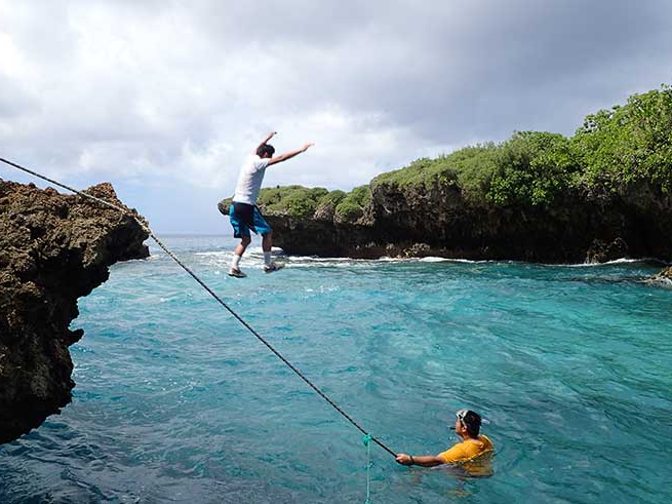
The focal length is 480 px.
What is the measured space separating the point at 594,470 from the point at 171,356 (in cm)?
1015

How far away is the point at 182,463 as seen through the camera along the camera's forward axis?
7170 millimetres

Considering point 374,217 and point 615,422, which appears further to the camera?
point 374,217

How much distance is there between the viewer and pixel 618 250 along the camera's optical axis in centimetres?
2960

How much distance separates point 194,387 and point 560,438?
7.32 m

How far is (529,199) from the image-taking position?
99.6 feet

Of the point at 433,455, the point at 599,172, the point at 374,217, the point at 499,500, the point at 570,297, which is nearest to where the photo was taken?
the point at 499,500

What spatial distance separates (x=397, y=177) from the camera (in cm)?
3685

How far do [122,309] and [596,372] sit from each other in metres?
16.7

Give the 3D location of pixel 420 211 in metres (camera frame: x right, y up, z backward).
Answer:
(6.19, 2.95, -35.30)

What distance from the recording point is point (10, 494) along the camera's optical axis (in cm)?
599

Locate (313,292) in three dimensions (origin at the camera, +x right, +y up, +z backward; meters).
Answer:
(-1.07, -1.90, -22.71)

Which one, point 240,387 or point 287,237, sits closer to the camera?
point 240,387

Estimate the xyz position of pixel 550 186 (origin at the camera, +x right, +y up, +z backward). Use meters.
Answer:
(13.32, 4.08, -29.84)

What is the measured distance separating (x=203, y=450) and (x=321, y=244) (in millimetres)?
35677

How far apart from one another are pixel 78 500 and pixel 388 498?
395 centimetres

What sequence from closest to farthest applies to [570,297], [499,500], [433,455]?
[499,500], [433,455], [570,297]

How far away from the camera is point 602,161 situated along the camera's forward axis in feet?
89.7

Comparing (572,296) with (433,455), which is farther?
(572,296)

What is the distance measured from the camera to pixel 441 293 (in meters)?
21.1

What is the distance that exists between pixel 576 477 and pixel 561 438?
3.86 ft

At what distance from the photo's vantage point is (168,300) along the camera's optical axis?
2154cm

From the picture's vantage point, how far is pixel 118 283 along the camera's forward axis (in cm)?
2628
